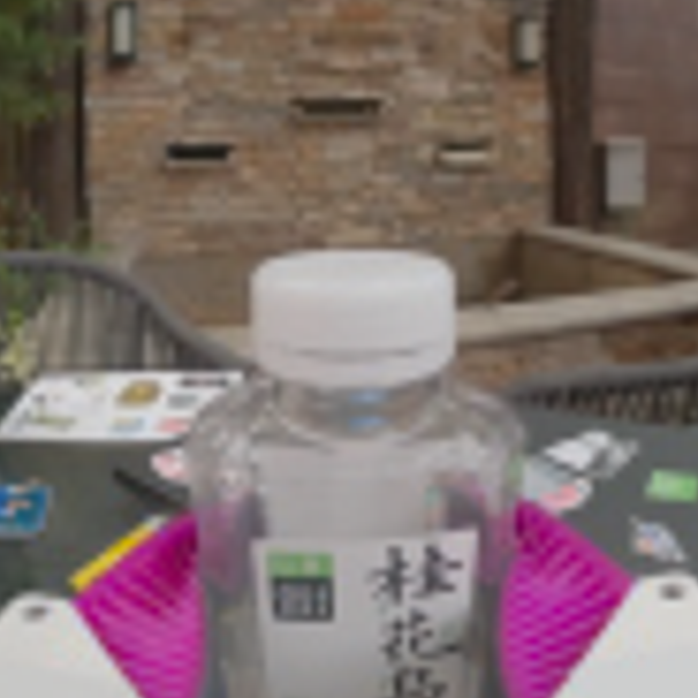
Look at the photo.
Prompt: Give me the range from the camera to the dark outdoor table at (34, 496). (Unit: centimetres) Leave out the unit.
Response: 41.1

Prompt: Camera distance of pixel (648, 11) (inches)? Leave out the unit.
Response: 136.8

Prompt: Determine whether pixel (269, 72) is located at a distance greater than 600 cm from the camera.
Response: no

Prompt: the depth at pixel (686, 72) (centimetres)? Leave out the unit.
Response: 365.0

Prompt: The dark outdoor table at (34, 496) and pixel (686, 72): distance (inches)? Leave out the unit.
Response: 175.2

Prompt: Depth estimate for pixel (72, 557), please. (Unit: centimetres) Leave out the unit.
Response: 34.4

